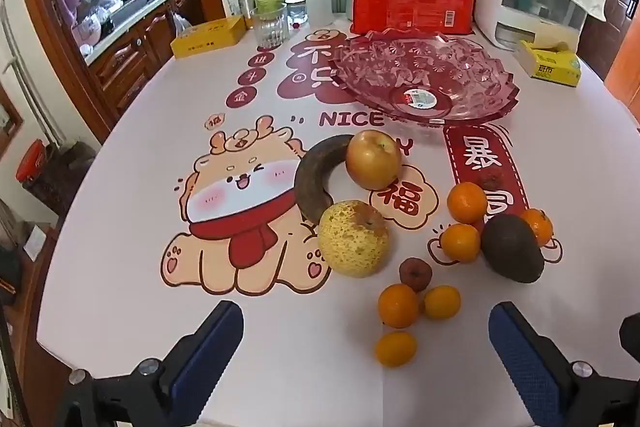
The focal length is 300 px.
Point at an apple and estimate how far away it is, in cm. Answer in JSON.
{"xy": [374, 158], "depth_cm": 30.2}
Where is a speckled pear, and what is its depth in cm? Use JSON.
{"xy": [353, 238], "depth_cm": 24.8}
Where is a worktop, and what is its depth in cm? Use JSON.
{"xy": [122, 280], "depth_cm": 27.8}
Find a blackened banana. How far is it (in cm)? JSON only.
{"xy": [316, 178], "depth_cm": 32.2}
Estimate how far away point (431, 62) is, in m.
0.458
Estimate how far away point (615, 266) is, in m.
0.289
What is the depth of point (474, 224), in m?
0.321
